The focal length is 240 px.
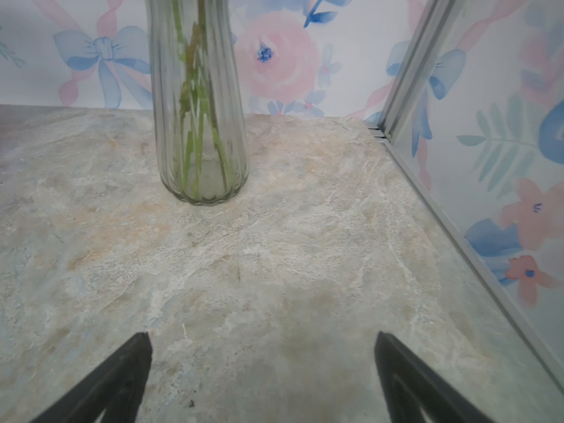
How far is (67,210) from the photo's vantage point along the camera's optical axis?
23.4 cm

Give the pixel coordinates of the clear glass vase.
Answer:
(201, 109)

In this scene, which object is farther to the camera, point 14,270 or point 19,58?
point 19,58

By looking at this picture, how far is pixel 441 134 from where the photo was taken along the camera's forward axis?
0.39 m

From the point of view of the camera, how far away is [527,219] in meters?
0.28

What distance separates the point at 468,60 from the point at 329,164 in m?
0.23

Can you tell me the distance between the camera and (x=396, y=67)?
436 millimetres

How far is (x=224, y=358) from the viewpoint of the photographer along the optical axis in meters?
0.17

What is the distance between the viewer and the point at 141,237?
0.741ft

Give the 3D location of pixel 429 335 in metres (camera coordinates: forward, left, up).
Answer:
(0.206, -0.120, -0.096)

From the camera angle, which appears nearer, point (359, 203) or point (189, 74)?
point (189, 74)

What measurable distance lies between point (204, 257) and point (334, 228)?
14.3cm

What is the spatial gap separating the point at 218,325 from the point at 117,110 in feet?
1.26

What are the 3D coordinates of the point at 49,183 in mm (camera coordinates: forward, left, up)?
(255, 272, 31)

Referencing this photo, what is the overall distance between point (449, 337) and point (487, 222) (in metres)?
0.19

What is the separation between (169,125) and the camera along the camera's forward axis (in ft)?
0.70

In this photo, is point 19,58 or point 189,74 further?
point 19,58

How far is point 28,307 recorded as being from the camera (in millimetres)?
170
